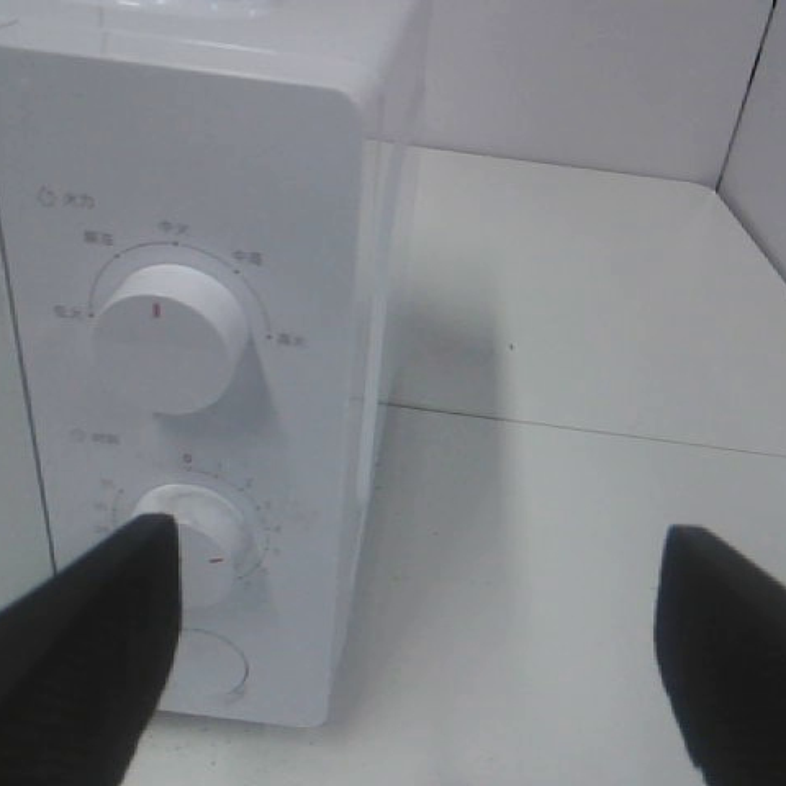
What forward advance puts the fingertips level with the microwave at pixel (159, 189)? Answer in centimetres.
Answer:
10.4
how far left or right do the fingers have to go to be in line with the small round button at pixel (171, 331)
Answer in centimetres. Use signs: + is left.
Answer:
6.3
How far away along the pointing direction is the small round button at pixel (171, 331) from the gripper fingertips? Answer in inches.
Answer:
3.7
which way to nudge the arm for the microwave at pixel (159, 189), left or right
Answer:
left
